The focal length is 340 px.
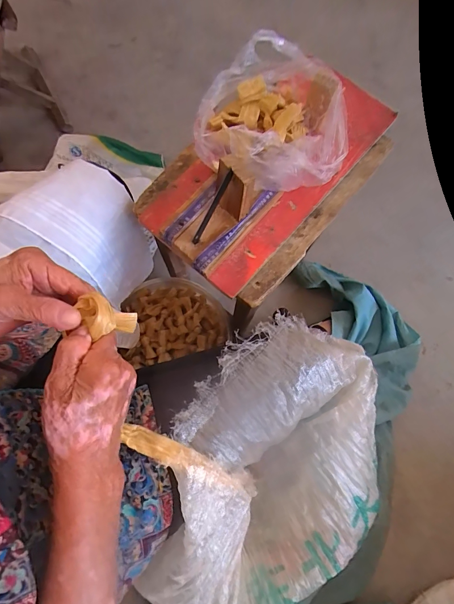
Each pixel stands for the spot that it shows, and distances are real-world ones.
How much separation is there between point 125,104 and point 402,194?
2.917 feet

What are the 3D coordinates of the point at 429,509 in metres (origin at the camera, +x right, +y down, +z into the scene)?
(0.465, 0.476, 0.774)

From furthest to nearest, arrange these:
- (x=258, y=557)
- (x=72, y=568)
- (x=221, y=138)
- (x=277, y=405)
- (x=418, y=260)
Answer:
(x=418, y=260) → (x=258, y=557) → (x=221, y=138) → (x=277, y=405) → (x=72, y=568)

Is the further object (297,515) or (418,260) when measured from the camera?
(418,260)

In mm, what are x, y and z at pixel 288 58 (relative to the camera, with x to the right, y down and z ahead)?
(82, -324, 458)

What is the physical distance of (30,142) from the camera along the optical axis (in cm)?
100.1

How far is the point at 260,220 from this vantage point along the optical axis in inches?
17.96

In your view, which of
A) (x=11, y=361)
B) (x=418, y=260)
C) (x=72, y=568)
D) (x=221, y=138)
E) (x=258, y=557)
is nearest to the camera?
(x=72, y=568)

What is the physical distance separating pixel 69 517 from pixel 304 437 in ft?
1.118

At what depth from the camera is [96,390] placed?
238 millimetres

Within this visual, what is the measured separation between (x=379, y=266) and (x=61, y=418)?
0.918 metres

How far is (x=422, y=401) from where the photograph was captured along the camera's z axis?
86.5 centimetres

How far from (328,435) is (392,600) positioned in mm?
581

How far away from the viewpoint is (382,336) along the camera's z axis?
84.9 centimetres

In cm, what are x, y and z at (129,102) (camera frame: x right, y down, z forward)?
(-29.8, -60.9, 103.9)

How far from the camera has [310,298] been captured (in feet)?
2.983

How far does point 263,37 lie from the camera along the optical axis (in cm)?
43.1

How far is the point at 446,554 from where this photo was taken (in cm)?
76.9

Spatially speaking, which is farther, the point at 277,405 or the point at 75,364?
the point at 277,405

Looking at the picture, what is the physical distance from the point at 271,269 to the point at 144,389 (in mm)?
222

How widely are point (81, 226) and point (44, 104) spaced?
0.843 meters

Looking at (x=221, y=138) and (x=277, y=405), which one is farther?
(x=221, y=138)

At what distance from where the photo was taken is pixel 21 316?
24.5 centimetres
